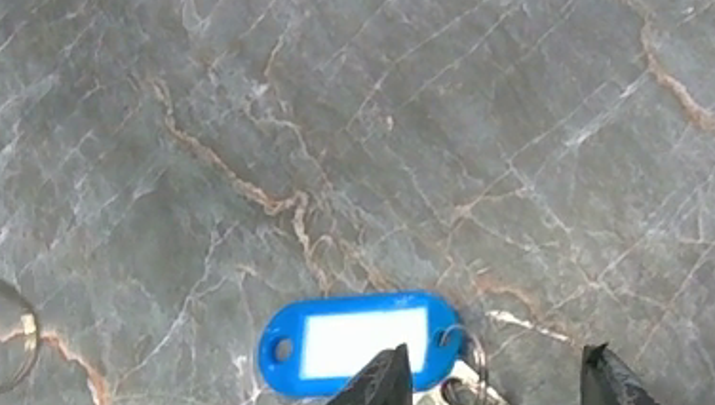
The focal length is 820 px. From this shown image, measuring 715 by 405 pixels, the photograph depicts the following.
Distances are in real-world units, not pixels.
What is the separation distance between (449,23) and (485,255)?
6.0cm

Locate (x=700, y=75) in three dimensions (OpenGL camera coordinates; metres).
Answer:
(0.073, 0.028, -0.169)

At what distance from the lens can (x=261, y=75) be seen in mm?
221

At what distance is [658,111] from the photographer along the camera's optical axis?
0.558 ft

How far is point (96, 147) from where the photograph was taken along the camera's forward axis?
0.237 meters

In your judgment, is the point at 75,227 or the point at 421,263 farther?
the point at 75,227

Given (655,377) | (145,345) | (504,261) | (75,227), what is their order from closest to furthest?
(655,377), (504,261), (145,345), (75,227)

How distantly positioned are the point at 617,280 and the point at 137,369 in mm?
117

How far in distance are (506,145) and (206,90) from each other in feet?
0.280

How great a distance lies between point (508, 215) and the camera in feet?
0.582

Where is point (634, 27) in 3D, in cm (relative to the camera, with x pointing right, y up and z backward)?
(6.2, 3.9, -17.9)

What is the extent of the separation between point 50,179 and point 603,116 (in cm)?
15.1

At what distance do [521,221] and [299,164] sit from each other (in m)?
0.059

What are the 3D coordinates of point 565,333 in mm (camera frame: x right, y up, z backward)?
(43, -27, -163)

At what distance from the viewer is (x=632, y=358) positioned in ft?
0.510

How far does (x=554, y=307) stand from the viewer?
0.166 metres

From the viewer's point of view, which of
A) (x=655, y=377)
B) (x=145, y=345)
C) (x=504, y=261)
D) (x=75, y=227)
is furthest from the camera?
(x=75, y=227)

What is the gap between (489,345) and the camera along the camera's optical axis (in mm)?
170

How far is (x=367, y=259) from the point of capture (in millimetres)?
189

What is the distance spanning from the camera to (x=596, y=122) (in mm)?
176

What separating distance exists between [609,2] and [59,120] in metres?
0.153

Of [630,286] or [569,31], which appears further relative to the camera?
[569,31]
